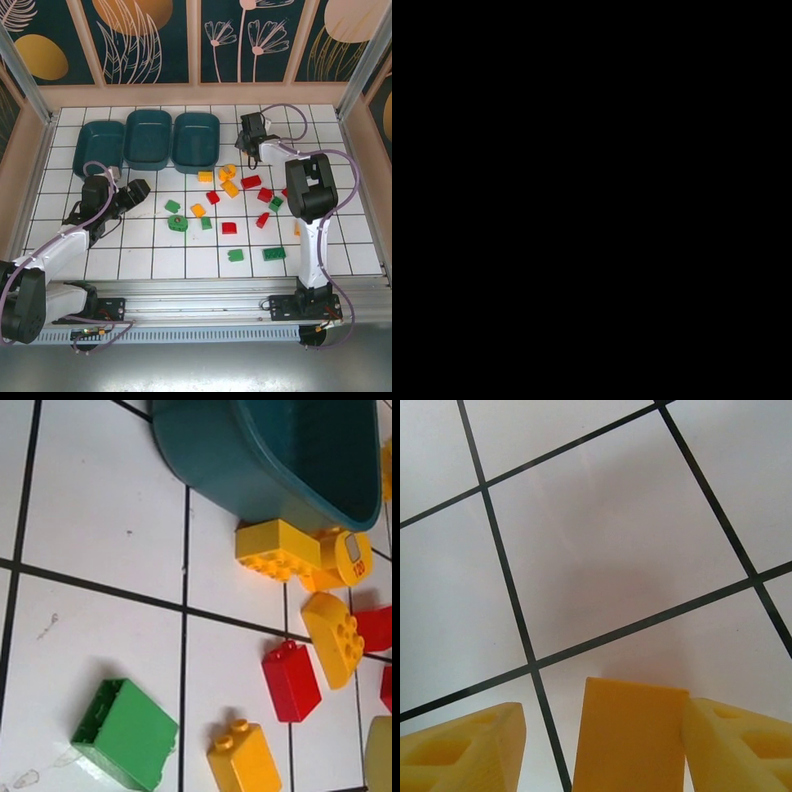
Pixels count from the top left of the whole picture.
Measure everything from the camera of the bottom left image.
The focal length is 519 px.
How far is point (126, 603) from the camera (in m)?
0.245
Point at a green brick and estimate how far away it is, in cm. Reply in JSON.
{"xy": [126, 732], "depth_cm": 21.1}
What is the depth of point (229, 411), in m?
0.233
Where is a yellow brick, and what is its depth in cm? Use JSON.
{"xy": [243, 769], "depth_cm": 25.9}
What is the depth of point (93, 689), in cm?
22.1
